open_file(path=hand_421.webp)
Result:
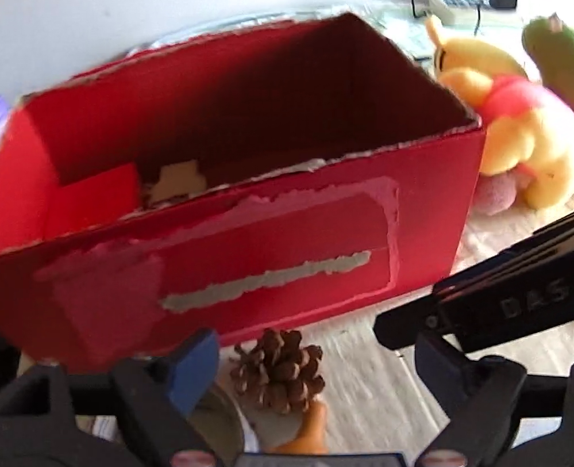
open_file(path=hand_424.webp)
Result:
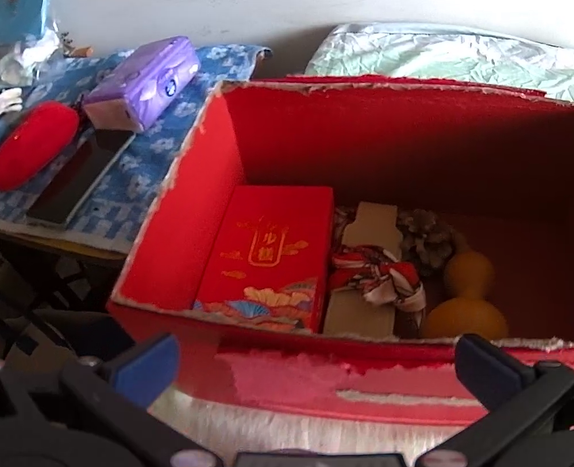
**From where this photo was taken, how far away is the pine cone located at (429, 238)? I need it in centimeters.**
30.0 cm

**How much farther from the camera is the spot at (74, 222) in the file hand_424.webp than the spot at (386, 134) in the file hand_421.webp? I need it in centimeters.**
11.0 cm

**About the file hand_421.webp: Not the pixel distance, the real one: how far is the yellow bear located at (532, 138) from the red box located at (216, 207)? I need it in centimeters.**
22.1 cm

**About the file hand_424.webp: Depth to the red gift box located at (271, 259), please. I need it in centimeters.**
30.1 cm

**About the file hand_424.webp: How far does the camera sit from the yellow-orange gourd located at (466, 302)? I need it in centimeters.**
25.1 cm

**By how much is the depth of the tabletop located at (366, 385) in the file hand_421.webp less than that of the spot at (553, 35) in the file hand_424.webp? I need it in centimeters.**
28.1 cm

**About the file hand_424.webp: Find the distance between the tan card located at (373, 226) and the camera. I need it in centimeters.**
31.1 cm

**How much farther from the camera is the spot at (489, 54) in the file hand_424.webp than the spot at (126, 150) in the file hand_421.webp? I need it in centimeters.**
17.6 cm

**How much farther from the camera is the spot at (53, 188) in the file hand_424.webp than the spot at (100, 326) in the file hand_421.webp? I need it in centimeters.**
24.8 cm

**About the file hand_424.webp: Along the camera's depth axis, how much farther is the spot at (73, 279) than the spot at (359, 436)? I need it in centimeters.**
80.0 cm

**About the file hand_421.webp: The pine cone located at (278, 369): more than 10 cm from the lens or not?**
yes

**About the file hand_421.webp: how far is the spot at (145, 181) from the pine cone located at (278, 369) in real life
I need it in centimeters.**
23.8 cm

